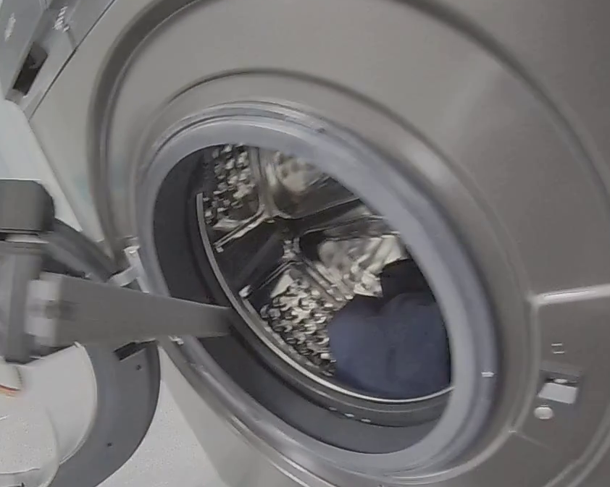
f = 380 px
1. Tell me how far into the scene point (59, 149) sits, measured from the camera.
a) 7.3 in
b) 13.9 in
b
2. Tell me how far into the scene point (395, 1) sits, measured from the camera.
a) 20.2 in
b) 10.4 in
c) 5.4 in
c
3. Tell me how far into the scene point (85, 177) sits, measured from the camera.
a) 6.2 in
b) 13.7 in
b
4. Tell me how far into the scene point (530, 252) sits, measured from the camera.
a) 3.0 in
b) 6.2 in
b
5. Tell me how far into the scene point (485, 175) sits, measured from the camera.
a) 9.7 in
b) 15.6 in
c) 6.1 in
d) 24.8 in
c
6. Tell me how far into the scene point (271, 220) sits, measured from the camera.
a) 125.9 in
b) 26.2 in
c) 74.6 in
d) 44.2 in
b
